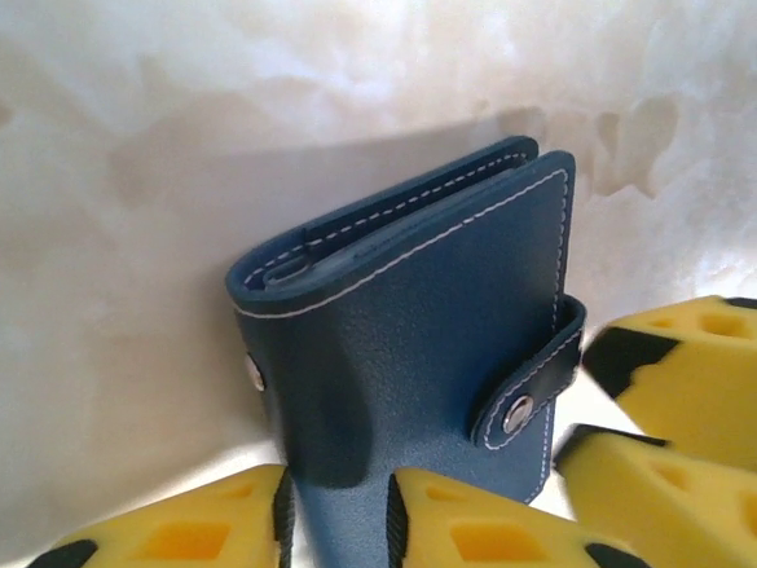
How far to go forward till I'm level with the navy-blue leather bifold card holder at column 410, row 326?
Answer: 0.8cm
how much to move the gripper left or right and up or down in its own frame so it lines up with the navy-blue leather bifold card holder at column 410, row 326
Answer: Right 1.2cm / up 3.0cm
